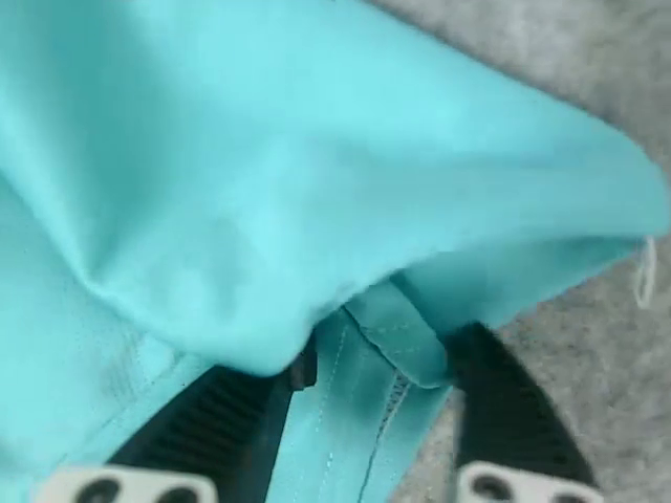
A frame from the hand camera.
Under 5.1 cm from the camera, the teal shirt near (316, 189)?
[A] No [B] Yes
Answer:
[A] No
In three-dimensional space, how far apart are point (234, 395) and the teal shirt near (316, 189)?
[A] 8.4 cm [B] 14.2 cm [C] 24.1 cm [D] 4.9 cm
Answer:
[D] 4.9 cm
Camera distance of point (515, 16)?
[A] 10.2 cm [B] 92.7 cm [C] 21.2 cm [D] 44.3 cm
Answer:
[A] 10.2 cm
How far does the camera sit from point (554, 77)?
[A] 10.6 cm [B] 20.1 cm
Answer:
[A] 10.6 cm
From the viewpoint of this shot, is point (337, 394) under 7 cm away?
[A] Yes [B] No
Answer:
[B] No
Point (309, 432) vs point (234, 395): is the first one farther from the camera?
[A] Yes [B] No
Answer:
[A] Yes
